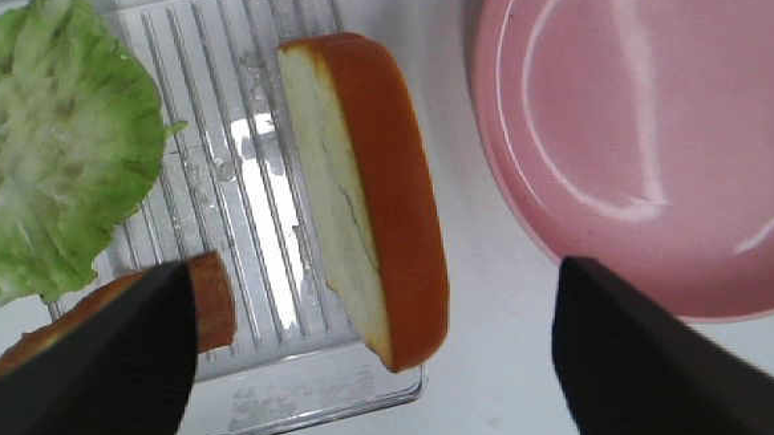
If I poke the plate near (636, 60) on its left side, will it slide toward the centre of the photo?

no

Which half, top or bottom, does the tray near (203, 0) occupy after the frame is given a three-quarter turn clockwise?

bottom

